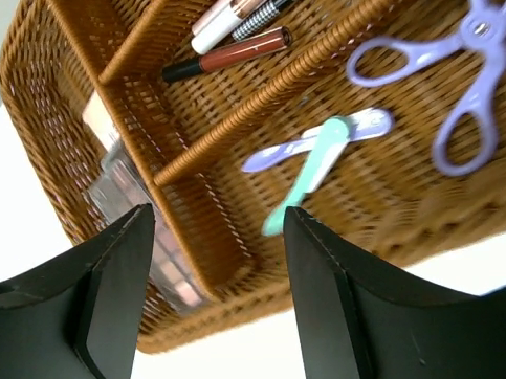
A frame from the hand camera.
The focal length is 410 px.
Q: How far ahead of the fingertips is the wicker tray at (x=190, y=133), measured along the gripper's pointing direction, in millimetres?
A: 141 millimetres
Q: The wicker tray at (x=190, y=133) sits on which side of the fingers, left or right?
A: left
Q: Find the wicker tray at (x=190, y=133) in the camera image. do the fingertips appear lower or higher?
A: lower
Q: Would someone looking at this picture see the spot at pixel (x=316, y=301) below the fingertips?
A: yes
